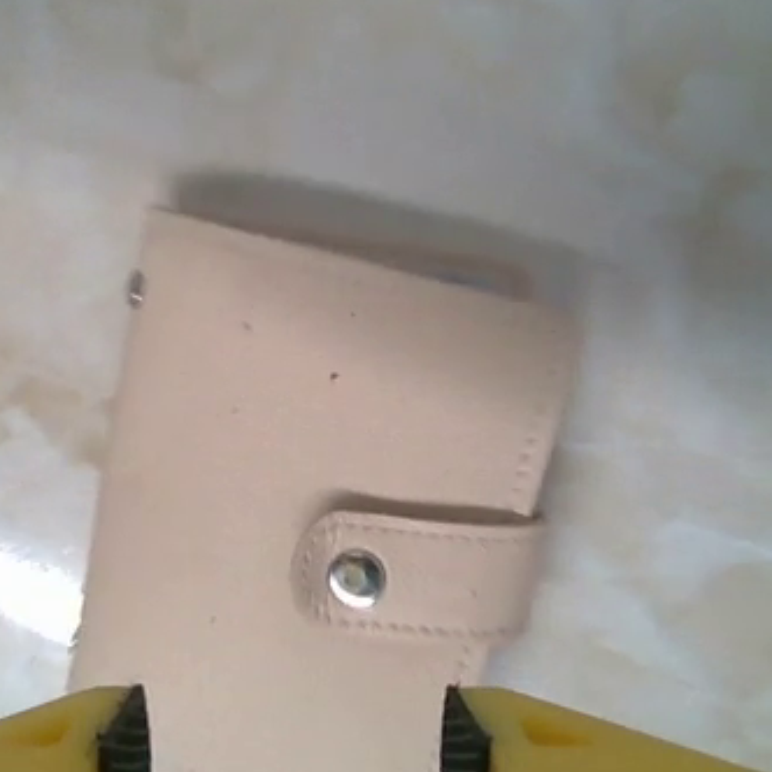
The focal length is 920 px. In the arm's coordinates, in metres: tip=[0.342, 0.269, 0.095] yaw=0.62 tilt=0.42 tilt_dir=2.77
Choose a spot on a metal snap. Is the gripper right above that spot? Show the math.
Metal snap: pixel (359, 577)
Spot straight below the gripper: (388, 549)
Gap right in the image ≈ -0.005 m
Gap up in the image ≈ -0.006 m
Image right, in the arm's axes = (cos(yaw), sin(yaw)) = (cos(0.62), sin(0.62)) = (0.814, 0.581)
Image up, in the arm's axes = (-sin(yaw), cos(yaw)) = (-0.581, 0.814)
Move = gap right * image right + gap up * image up = -0.005 * (0.814, 0.581) + (-0.006) * (-0.581, 0.814) = (-0.001, -0.008) m
New position = tip + move = (0.342, 0.269) + (-0.001, -0.008) = (0.341, 0.261) m
Length of the move = sqrt((-0.001)^2 + (-0.008)^2) = 0.008 m
Lined up (within 0.02 m)? 0.008 < 0.02, so yes
